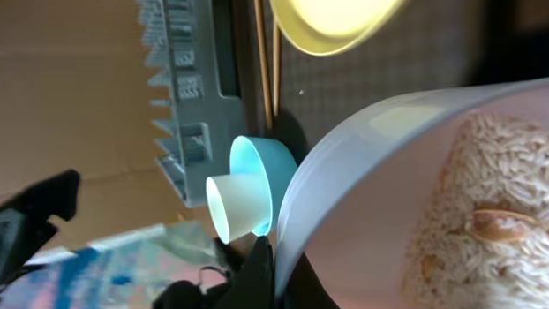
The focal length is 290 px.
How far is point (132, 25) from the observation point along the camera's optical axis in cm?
86.5

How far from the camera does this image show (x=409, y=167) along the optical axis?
0.11m

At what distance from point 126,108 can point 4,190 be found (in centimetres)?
38.9

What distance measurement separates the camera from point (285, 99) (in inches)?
12.49

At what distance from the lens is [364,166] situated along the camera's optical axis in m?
0.07

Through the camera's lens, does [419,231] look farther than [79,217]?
No

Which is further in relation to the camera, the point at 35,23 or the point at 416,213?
the point at 35,23

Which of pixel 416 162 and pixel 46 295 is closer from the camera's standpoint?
pixel 416 162

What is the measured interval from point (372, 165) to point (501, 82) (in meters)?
0.12

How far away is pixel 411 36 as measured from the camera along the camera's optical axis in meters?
0.17

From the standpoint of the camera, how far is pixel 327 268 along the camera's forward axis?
119 millimetres

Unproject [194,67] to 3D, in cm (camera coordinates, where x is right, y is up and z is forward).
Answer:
(-11.4, 12.4, 40.7)

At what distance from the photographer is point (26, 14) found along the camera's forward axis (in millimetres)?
743

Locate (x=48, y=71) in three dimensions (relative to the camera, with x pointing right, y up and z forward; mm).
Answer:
(-631, 230, 782)

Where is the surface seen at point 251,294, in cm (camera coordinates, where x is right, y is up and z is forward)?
(-0.5, -3.0, 6.1)

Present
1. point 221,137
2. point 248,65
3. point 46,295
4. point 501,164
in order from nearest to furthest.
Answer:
point 501,164 → point 248,65 → point 221,137 → point 46,295

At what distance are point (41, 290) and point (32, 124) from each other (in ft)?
1.64

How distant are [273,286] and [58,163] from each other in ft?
3.23

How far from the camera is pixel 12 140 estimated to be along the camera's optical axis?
0.77m

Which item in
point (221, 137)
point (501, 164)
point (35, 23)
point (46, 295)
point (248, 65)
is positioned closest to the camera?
point (501, 164)

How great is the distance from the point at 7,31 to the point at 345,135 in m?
1.01

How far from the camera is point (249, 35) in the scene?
1.223 ft

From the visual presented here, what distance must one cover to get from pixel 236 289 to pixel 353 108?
19.1 centimetres
